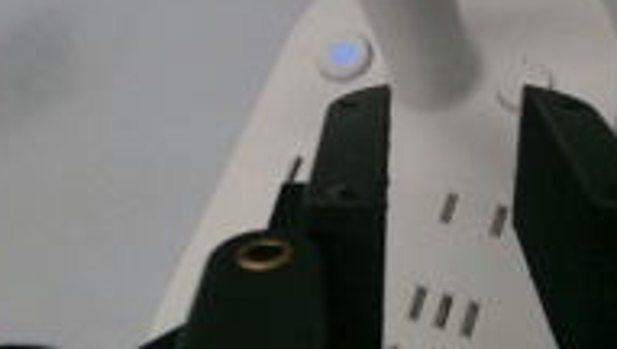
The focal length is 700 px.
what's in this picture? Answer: two black gripper fingers are held over a white object with round buttons, small dark slots and a thick white post.
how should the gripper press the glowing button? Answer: close the fingers, line the tips up over the button and push down gently, keeping clear of the white post.
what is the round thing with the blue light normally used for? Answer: it looks like a button, so it's probably for pressing to switch something on or off.
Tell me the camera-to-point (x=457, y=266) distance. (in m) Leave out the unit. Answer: 0.164
